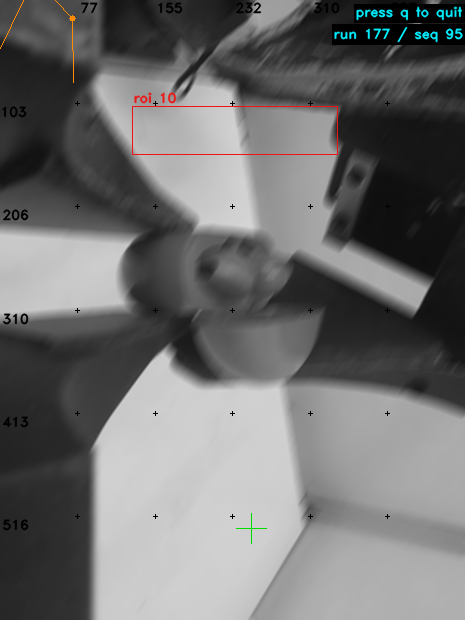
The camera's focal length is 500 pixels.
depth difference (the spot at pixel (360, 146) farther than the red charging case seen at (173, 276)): 51 millimetres
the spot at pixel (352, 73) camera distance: 91 millimetres
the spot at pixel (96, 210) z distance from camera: 82 millimetres
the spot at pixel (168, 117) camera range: 548 millimetres
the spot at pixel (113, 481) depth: 484 millimetres
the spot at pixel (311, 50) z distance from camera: 98 millimetres
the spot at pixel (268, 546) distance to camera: 739 millimetres
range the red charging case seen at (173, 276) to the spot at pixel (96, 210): 33 millimetres
